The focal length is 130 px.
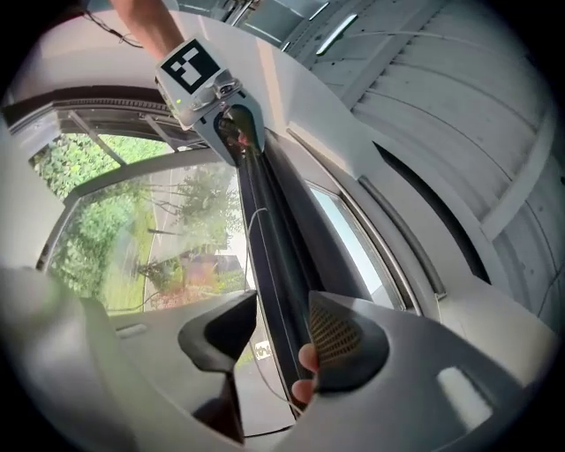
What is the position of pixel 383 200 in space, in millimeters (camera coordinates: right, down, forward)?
(536, -142, 598)

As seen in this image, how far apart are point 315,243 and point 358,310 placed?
0.273 feet

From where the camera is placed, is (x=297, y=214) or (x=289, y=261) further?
(x=297, y=214)

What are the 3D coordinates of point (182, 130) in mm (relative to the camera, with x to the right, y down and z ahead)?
(-286, -283, 286)

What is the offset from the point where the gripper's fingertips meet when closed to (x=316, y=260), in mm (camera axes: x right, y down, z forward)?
(43, -20, 25)

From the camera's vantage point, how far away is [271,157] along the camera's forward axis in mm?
235

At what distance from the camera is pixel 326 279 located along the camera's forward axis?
121mm

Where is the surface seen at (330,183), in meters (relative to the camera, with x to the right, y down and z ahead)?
(0.274, -0.248, 0.700)

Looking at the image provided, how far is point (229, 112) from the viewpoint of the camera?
0.168m

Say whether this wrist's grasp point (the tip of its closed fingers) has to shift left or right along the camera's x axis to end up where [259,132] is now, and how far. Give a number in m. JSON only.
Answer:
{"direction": "left", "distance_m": 0.029}

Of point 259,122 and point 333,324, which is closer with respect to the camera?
point 333,324

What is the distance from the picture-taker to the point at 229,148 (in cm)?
17.7

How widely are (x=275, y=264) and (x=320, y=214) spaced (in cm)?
7.9

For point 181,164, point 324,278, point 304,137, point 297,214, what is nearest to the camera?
point 324,278

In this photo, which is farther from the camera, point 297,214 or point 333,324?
point 297,214

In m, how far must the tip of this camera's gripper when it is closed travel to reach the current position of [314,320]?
0.042

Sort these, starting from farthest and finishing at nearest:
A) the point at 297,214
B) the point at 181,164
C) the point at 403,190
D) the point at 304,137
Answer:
1. the point at 403,190
2. the point at 304,137
3. the point at 181,164
4. the point at 297,214

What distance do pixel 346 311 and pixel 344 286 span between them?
0.058 meters

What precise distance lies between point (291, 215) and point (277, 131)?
0.399m

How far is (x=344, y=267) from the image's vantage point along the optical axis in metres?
0.122

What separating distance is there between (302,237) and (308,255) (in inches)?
0.89

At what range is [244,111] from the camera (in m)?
0.164

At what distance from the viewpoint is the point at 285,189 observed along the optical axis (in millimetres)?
187

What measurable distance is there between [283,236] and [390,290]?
66.5 cm

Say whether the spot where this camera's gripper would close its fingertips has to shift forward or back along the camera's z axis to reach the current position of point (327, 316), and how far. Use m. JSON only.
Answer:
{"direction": "back", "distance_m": 0.030}

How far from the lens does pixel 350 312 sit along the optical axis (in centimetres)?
6.4

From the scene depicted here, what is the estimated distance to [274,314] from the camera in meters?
0.102
